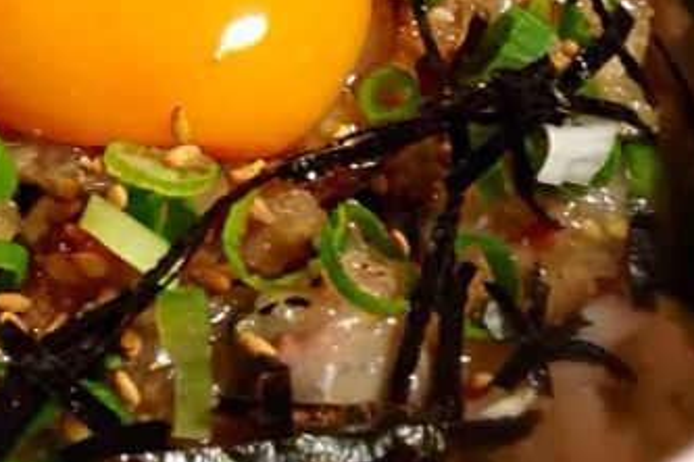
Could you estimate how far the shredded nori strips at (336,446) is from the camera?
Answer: 22.1 cm.
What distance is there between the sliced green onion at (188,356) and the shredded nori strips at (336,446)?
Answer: 1.5 cm.
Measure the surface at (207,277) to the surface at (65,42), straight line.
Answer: 2.5 cm.
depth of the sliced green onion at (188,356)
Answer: 22.7 cm.
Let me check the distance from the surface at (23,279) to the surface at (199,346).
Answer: 1.7 cm.
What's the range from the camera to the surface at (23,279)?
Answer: 23.3 cm.
